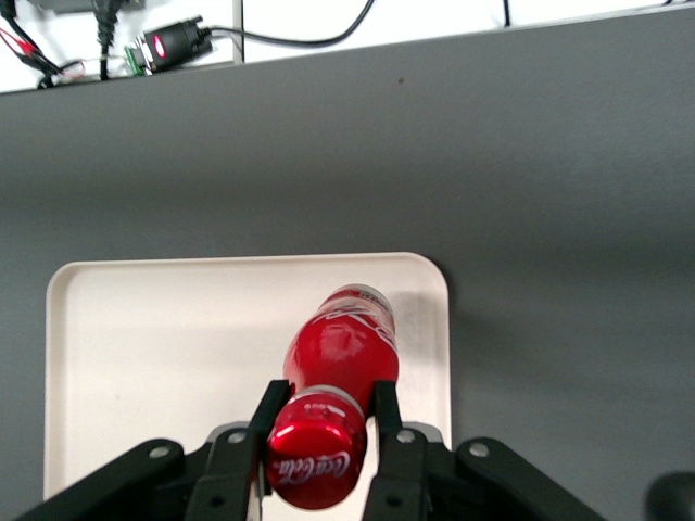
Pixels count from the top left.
Between the coke bottle at x=339, y=358 and pixel x=510, y=397, the distance is 0.221 m.
Between pixel x=105, y=314 and pixel x=194, y=157, the distance is 0.169 m.
Between pixel x=46, y=350 and pixel x=465, y=256, the distance is 0.398 m.
